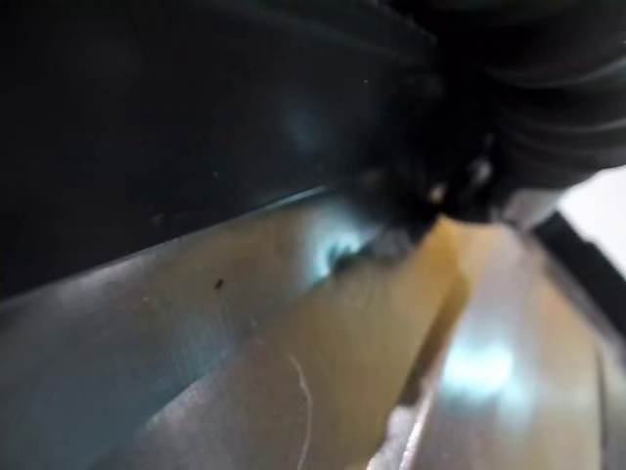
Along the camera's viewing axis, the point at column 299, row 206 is 9 cm out.
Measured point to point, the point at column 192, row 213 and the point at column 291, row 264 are 3 cm apart.
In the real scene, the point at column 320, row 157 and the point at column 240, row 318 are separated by 5 cm, point to point.
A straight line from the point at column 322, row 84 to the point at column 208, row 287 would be 5 cm long.
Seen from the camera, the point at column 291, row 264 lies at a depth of 8 cm.
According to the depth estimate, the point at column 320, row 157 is 8 cm from the camera.
